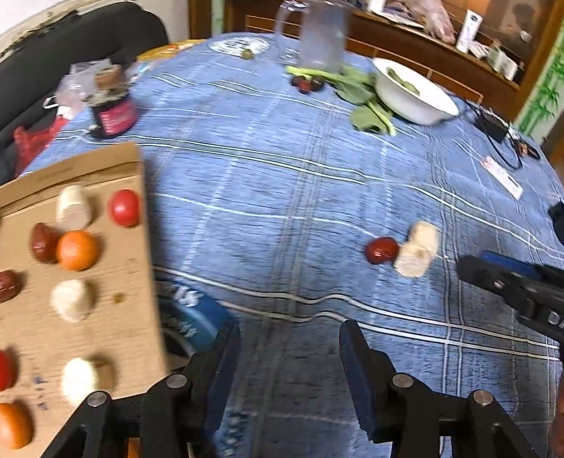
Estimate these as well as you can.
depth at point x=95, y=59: 78 cm
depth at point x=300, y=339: 17 cm
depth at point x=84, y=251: 17 cm
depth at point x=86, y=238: 18 cm
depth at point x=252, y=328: 18 cm
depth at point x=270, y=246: 22 cm
